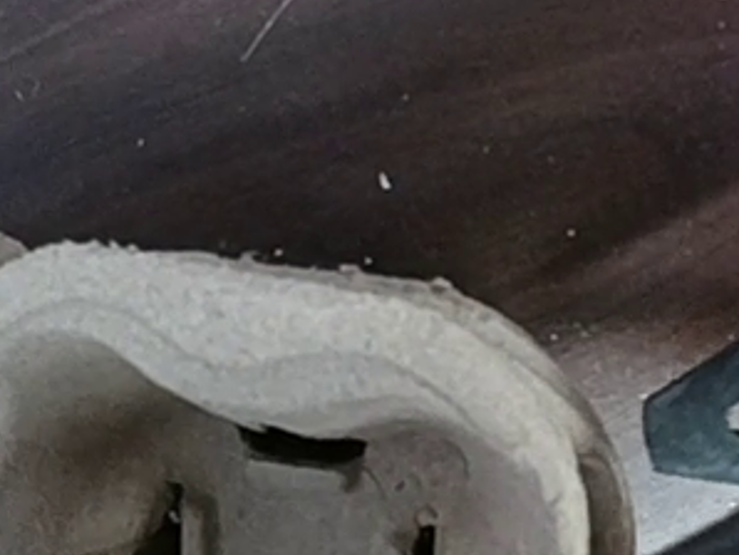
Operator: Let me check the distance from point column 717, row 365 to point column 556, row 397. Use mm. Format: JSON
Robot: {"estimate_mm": 69}
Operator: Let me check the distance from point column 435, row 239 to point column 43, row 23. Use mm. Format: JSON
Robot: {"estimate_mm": 138}
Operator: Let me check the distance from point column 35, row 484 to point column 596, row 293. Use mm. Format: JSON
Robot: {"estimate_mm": 149}
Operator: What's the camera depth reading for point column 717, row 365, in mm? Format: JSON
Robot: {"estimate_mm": 154}
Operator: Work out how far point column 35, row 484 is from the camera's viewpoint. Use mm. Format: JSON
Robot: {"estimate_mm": 128}
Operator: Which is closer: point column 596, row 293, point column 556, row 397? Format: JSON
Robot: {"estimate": "point column 556, row 397"}
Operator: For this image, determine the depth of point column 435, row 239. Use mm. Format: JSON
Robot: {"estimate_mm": 222}
